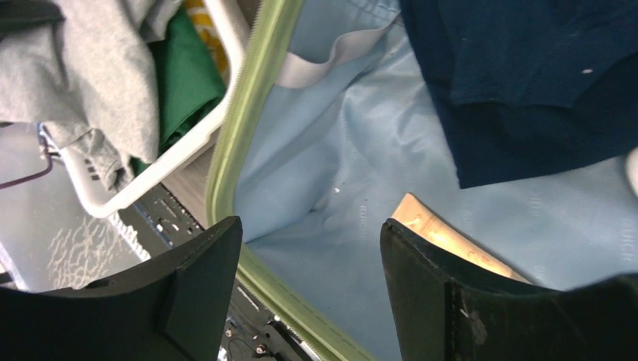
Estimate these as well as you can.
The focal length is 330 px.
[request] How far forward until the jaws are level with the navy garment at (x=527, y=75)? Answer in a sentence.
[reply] Ignoring sideways offset, the navy garment at (x=527, y=75) is ahead of the fingertips along the gripper's pointing direction by 8.5 centimetres.
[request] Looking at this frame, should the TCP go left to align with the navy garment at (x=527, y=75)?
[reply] No.
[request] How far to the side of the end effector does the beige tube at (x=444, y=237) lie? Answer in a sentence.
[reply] The lateral shift required before the jaws line up with the beige tube at (x=444, y=237) is 10.7 centimetres right.
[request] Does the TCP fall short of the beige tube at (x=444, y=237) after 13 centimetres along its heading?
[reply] No.
